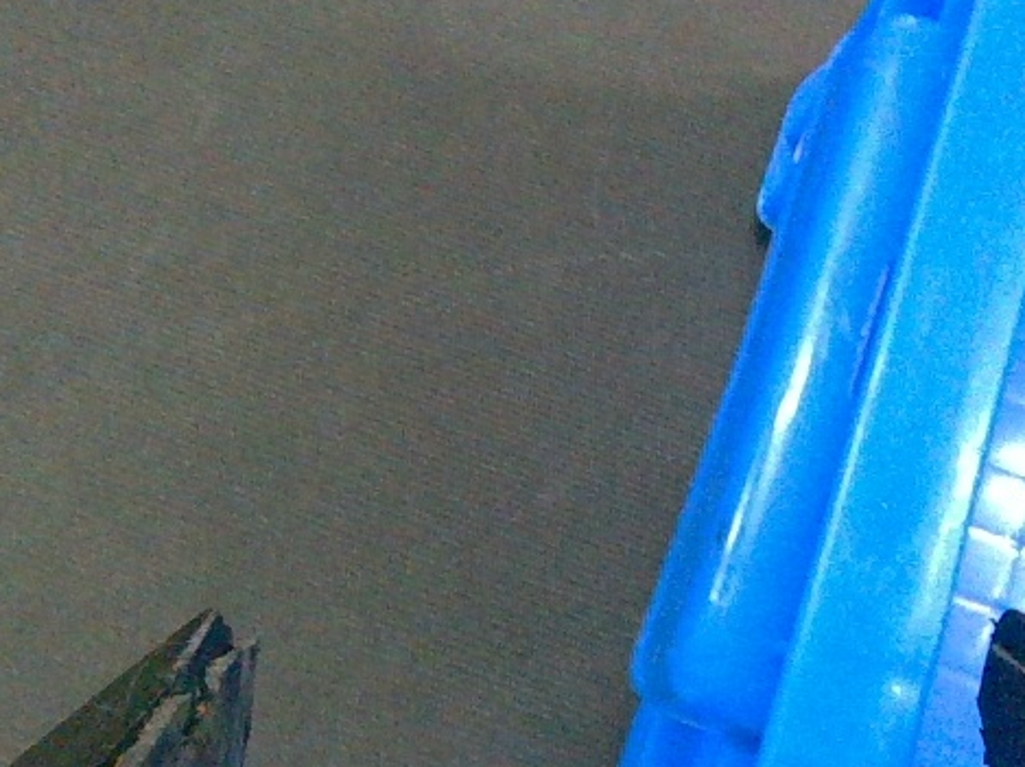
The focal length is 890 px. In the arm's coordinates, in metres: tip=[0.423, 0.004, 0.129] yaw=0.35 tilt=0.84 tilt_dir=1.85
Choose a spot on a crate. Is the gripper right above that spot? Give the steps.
Crate: at (969, 420)
Where the gripper would land: (618, 650)
Gap right in the picture ≈ 0.037 m
Gap up in the picture ≈ 0.022 m
Picture right, in the arm's axes = (cos(yaw), sin(yaw)) = (cos(0.35), sin(0.35)) = (0.939, 0.343)
Picture up, in the arm's axes = (-sin(yaw), cos(yaw)) = (-0.343, 0.939)
Move = gap right * picture right + gap up * picture up = 0.037 * (0.939, 0.343) + 0.022 * (-0.343, 0.939) = (0.027, 0.033) m
Goal = tip + move = (0.423, 0.004) + (0.027, 0.033) = (0.450, 0.037) m
Length of the move = sqrt(0.027^2 + 0.033^2) = 0.043 m
Lined up (within 0.02 m)? 0.043 >= 0.02, so no
